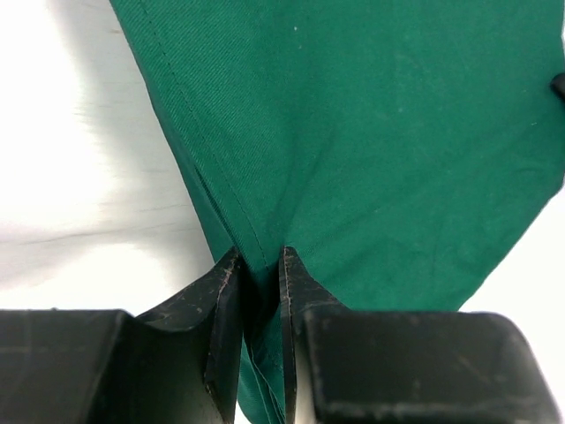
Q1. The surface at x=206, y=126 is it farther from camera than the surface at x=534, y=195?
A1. no

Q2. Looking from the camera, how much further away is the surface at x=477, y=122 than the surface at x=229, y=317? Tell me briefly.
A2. 14.1 centimetres, approximately.

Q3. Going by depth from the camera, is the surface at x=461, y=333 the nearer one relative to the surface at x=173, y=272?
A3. yes

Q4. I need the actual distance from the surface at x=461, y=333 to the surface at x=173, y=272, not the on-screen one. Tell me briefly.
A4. About 17.7 centimetres, straight-line.

